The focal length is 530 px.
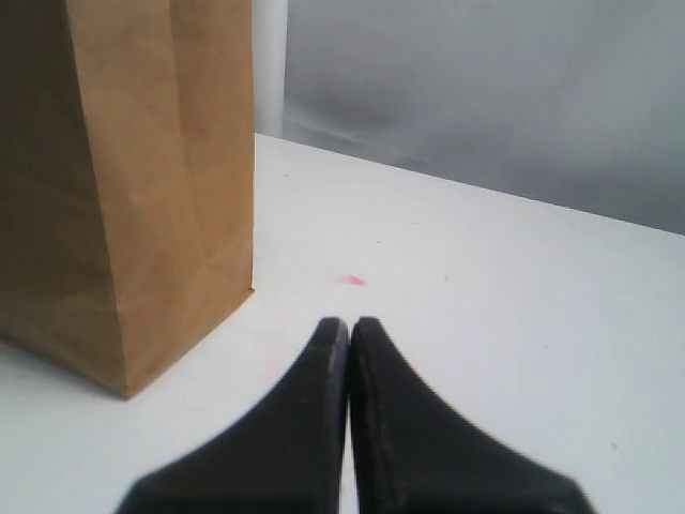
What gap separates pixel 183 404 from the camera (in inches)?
13.91

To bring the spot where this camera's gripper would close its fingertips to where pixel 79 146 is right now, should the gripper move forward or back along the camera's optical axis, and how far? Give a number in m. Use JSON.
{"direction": "forward", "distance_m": 0.148}

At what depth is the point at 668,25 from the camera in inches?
24.96

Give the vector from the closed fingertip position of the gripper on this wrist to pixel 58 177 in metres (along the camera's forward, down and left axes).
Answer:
(0.164, -0.065, 0.153)

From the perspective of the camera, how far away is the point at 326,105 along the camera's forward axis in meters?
0.91

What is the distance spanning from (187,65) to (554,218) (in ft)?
1.60

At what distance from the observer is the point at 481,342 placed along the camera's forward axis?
17.05 inches

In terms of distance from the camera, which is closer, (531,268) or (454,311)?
(454,311)

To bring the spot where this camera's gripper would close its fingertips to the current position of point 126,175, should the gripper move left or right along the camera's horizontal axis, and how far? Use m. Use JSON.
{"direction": "left", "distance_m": 0.120}

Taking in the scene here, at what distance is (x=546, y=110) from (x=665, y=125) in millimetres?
146

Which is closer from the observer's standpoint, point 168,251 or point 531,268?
point 168,251

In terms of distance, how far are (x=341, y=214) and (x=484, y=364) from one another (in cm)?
25.7

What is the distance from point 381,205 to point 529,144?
282 mm

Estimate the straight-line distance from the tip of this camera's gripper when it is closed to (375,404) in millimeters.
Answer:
41

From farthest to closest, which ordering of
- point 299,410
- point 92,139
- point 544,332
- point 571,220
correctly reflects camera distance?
1. point 571,220
2. point 544,332
3. point 92,139
4. point 299,410

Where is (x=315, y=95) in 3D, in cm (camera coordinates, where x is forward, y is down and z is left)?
(90.7, -24.1, 4.5)

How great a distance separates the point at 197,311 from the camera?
39.0 cm

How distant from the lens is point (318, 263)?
20.23 inches

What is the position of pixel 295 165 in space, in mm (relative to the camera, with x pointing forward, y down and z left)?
(722, -97, 62)

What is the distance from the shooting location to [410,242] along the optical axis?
22.18 inches

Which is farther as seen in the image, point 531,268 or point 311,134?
point 311,134

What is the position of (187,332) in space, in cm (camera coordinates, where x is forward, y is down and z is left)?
(38.7, 7.0, 11.2)

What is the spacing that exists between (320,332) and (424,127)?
77.2 cm

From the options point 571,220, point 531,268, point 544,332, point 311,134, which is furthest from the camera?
point 311,134

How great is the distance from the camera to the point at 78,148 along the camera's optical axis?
27.0 centimetres

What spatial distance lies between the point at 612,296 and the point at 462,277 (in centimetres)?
14.2

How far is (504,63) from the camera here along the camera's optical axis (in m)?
0.74
